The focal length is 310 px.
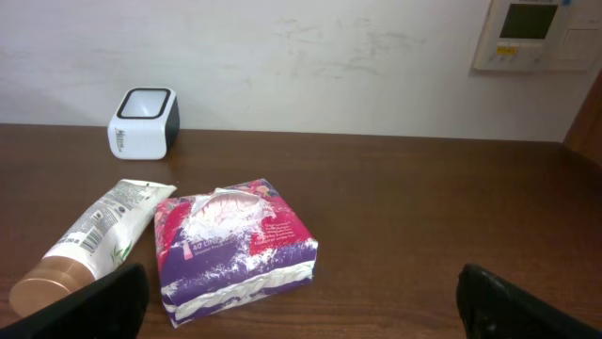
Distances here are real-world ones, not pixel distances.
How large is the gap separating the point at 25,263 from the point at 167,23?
42.0 centimetres

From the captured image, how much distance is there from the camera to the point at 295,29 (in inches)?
21.25

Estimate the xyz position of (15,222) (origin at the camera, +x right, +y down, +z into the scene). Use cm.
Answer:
(-33.8, 6.5, 36.2)

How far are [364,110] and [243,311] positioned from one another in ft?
1.511

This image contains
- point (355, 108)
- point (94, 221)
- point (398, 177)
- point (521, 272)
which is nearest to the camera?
point (94, 221)

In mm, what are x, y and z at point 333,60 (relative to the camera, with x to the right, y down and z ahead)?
(66, -200, 567)

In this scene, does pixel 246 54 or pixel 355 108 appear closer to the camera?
pixel 246 54

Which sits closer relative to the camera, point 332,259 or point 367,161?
point 332,259

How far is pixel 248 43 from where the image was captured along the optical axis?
551 mm

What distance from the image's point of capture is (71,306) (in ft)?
0.219

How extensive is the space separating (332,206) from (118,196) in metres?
0.261

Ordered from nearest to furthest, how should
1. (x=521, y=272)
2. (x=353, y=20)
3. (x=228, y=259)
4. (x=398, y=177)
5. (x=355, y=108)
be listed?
(x=228, y=259)
(x=521, y=272)
(x=398, y=177)
(x=353, y=20)
(x=355, y=108)

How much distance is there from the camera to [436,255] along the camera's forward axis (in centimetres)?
34.2

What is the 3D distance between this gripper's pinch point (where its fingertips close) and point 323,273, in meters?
0.231

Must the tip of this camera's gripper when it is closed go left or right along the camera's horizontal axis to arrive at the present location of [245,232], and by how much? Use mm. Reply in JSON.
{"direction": "left", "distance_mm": 47}

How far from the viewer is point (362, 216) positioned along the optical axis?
15.75 inches

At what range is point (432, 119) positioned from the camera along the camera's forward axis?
62.6cm

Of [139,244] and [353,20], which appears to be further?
[353,20]

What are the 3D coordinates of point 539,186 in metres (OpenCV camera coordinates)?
(0.388, 0.030, 0.486)

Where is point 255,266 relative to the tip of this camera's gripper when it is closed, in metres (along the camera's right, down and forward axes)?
(-0.035, 0.046, 0.157)

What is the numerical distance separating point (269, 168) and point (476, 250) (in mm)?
310

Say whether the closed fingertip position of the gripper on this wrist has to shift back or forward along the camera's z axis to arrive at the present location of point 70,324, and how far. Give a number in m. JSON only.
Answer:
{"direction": "back", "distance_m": 0.030}

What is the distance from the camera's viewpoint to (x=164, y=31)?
53.9 cm

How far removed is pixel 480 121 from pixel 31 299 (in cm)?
73.2

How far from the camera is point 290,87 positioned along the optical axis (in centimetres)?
59.0

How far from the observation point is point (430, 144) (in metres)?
0.611

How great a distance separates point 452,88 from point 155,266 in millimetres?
591
